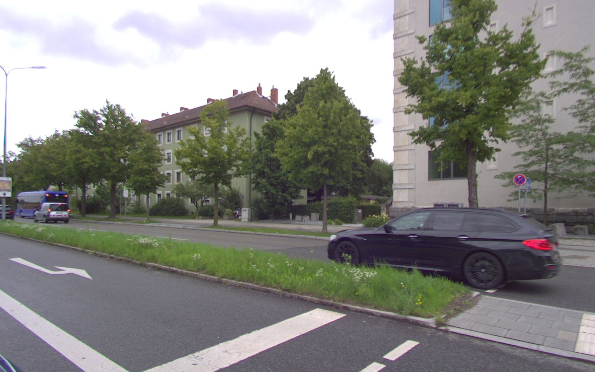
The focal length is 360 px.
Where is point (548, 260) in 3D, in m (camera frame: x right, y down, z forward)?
(4.10, 1.18, 5.82)

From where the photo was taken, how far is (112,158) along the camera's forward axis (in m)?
39.7

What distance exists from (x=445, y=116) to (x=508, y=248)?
34.0 feet

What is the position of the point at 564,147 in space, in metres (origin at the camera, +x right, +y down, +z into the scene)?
(14.51, -2.04, 19.47)

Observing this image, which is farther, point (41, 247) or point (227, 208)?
point (227, 208)

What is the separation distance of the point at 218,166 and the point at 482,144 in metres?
18.0

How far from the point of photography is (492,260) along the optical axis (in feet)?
21.3

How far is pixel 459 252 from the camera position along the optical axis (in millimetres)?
6749

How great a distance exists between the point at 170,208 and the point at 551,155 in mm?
40252

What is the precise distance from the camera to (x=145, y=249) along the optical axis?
9.83 metres

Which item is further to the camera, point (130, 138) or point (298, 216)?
point (130, 138)

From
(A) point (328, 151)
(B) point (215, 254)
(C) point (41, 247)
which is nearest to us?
(B) point (215, 254)

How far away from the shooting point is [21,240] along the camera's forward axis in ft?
52.9

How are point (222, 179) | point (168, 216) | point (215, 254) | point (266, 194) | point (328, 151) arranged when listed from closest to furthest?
point (215, 254) → point (328, 151) → point (222, 179) → point (266, 194) → point (168, 216)

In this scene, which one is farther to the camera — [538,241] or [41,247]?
[41,247]

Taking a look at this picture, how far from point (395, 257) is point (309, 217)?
2444 centimetres

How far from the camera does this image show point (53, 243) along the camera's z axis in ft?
44.7

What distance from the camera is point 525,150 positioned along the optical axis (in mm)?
22715

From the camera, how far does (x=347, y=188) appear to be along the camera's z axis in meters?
33.3

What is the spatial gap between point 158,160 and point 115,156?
22.6ft

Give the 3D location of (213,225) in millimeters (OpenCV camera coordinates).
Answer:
(-7356, 3350, 32170)

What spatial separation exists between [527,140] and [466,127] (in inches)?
303

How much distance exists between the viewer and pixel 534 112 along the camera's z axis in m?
20.0
